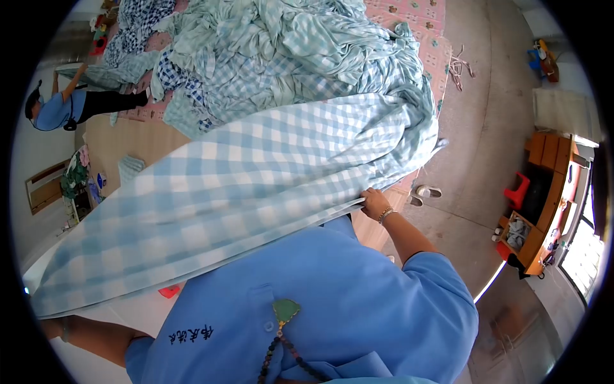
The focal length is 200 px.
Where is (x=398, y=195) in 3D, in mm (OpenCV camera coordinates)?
(610, 20, 1248)

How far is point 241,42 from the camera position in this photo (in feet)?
2.569

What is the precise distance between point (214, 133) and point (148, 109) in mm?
1753

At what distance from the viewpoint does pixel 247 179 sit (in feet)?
1.275

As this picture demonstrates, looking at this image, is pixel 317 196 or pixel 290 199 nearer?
pixel 290 199

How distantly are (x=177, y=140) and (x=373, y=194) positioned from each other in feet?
5.649

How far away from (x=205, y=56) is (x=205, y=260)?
4.138ft

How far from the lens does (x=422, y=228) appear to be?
1555 millimetres

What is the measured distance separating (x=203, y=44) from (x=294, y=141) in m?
1.060

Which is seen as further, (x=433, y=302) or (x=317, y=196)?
(x=317, y=196)

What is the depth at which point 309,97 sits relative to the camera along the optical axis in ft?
3.535

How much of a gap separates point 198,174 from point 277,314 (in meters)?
0.286

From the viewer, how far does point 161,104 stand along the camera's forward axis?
1265 mm

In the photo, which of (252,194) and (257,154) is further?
(257,154)

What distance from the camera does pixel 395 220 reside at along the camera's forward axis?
480 mm

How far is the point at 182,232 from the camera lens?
0.224 m

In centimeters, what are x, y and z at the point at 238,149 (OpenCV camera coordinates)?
(-15.9, -9.5, 41.2)

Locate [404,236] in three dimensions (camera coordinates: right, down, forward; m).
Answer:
(0.239, 0.109, 0.442)

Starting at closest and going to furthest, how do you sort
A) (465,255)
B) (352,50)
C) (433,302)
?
(433,302), (352,50), (465,255)

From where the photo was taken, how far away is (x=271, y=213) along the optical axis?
343 mm

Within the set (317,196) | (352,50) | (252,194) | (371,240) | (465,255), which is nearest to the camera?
(252,194)

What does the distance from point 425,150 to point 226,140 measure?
1115mm

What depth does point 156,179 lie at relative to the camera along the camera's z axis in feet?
0.805
